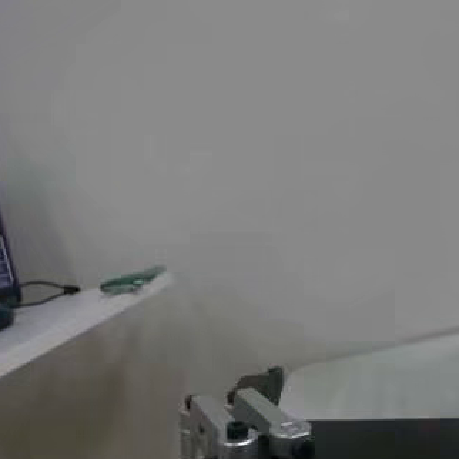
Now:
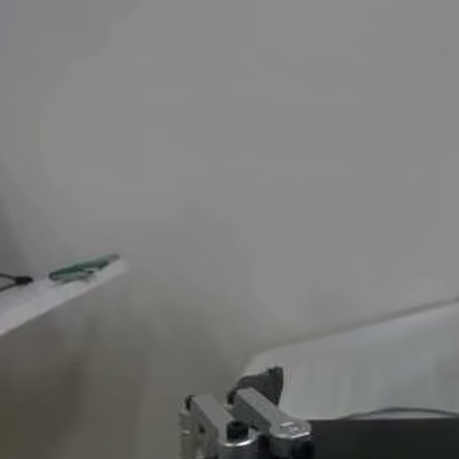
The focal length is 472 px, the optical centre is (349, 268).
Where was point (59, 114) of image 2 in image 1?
[111, 129]
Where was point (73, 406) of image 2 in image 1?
[113, 415]
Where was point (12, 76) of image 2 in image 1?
[69, 92]
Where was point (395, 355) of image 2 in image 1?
[440, 378]
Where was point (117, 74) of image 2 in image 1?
[169, 90]
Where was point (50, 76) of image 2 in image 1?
[105, 92]
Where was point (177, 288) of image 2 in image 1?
[218, 301]
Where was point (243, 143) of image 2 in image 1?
[289, 158]
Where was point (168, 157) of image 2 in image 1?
[215, 171]
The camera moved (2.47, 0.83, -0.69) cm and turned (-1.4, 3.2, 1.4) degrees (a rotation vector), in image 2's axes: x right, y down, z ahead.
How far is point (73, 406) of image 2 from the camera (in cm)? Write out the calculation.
In image 1: (113, 415)
Lens distortion: small
With the camera's turn undone = (113, 415) rotated by (1.4, -3.2, -1.4) degrees = (85, 413)
Parallax in x = 85 − 73 = 12 px
Pixels from centre = 85 − 349 = -264 px
Depth = (focal length × move right − pixels from centre × move ahead) / parallax = (472 × 2.47 − (-264) × (-0.69)) / 12 = (1165.84 − 182.16) / 12 = 983.68 / 12 = 82.0 cm
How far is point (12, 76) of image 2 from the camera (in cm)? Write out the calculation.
In image 1: (69, 92)
Lens distortion: too large to triangulate
Depth ≈ 69.5 cm
